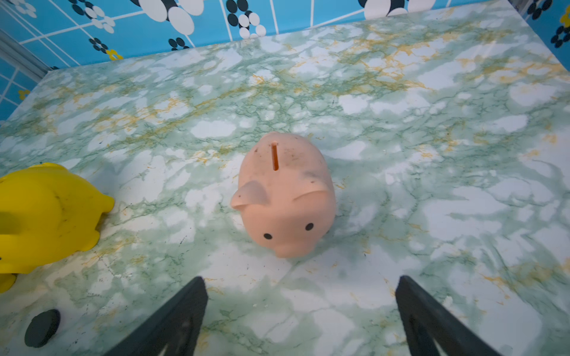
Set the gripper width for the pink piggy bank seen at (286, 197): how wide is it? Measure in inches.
4.1

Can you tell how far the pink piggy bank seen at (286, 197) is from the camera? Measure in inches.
6.4

